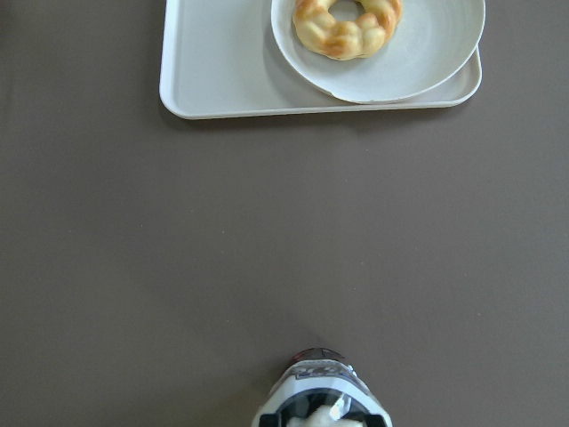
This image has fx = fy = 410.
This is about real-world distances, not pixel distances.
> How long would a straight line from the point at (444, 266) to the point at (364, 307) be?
7.7cm
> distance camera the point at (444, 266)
34.9cm
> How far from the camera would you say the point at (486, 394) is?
32.2cm
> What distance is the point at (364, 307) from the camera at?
34.7cm
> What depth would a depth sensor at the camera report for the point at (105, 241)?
38.3cm
